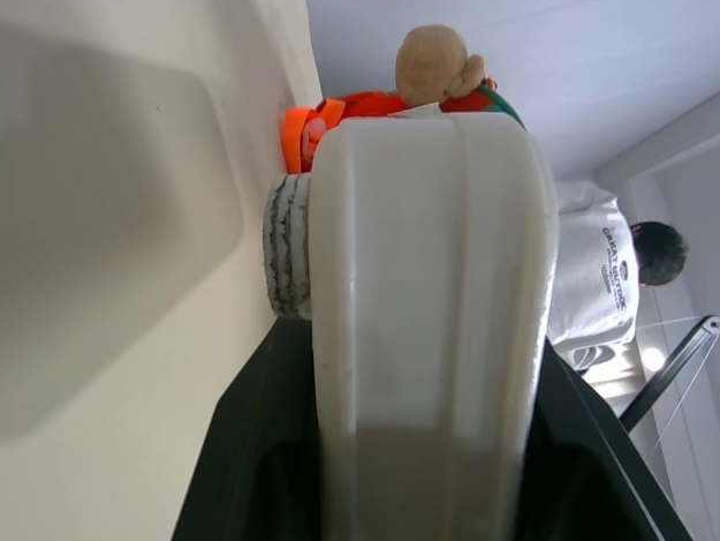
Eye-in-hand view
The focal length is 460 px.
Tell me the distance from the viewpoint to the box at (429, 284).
5.9 centimeters
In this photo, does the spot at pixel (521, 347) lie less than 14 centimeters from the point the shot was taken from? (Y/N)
Y
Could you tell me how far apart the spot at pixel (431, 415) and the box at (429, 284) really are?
1.7 centimeters
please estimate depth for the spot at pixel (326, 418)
6.0 centimeters
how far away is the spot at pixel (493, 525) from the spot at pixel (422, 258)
3.7 centimeters
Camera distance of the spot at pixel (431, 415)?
5.9 centimeters
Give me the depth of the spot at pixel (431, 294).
5.9 centimeters
